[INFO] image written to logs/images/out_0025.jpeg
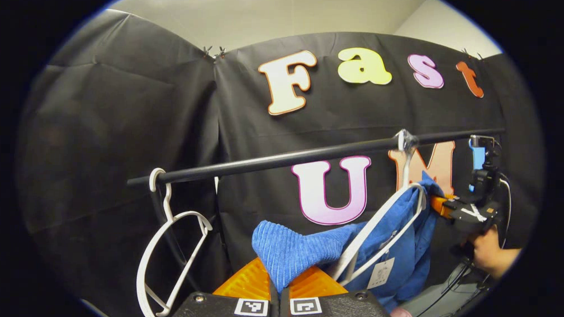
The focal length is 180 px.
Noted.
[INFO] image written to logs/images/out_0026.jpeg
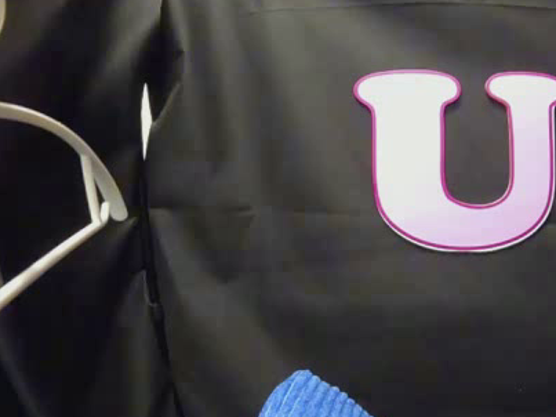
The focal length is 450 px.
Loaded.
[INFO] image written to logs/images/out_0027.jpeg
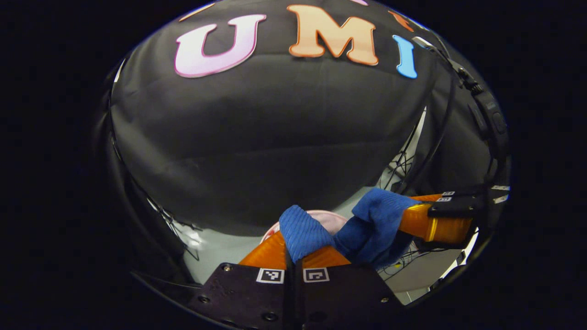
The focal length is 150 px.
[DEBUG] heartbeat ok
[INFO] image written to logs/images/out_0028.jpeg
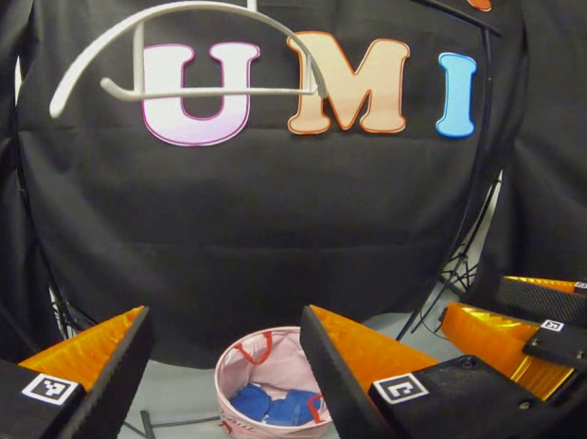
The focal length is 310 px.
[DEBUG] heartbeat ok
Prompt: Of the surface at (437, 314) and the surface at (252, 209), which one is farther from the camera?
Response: surface at (437, 314)

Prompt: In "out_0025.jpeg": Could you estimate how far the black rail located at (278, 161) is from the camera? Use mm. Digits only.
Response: 202

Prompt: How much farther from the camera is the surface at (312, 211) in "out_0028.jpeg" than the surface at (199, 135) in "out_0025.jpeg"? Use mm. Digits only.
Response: 164

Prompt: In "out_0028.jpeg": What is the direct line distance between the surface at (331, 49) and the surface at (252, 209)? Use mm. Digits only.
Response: 501

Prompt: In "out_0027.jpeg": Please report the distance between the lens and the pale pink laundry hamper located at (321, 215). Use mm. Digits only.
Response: 470

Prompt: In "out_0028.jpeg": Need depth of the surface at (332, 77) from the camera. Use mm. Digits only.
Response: 655

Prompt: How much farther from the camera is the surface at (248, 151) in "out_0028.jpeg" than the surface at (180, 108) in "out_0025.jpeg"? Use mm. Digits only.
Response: 153

